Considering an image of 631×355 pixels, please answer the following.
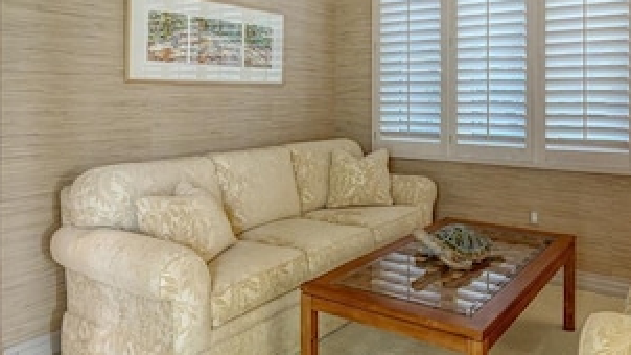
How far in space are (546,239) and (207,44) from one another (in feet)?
8.16

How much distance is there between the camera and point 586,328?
1373mm

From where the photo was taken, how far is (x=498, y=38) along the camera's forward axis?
3.47m

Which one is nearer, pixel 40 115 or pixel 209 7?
pixel 40 115

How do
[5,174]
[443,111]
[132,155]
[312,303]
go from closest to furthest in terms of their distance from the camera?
[312,303] < [5,174] < [132,155] < [443,111]

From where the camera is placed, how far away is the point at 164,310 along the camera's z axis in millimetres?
2288

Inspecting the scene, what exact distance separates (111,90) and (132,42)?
1.00 feet

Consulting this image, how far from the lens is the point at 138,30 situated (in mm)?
3109

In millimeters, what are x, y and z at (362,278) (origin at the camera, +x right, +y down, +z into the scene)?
(231, 432, 2319)

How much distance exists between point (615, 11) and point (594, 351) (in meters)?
2.51

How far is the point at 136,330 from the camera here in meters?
2.44

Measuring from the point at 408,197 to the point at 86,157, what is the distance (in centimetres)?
212

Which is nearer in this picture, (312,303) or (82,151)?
(312,303)

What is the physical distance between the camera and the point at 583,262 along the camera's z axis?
337 centimetres

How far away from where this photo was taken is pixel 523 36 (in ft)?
11.0

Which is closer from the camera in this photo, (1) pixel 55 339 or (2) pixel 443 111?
(1) pixel 55 339

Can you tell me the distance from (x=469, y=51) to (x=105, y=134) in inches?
98.1

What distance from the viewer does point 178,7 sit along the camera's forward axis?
3.28 meters

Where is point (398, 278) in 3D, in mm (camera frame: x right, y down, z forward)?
(386, 434, 2295)

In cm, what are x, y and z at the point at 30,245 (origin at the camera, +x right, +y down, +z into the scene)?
(-138, 30, 287)

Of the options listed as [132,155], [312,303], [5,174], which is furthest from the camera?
[132,155]

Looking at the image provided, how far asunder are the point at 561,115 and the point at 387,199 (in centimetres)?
138

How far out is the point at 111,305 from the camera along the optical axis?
2559 mm
